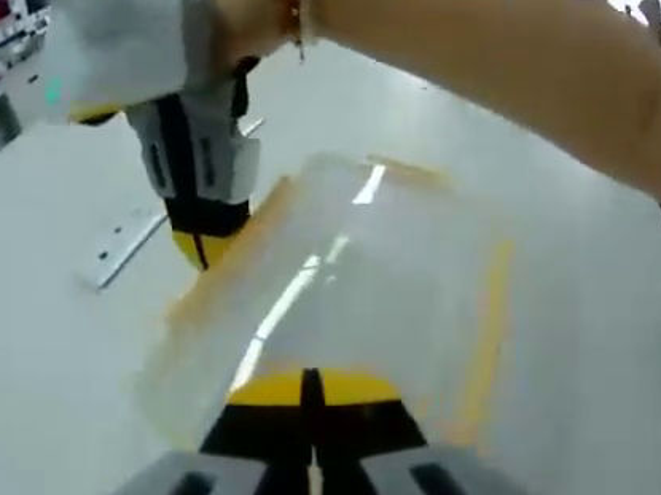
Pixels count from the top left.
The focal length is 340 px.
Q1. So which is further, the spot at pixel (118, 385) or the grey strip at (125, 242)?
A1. grey strip at (125, 242)

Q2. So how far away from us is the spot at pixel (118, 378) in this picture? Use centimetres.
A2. 19.8

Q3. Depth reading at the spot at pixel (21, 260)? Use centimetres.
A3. 26.6

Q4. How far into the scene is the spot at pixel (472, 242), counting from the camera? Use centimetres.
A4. 27.0

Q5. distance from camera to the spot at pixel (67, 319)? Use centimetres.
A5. 22.5

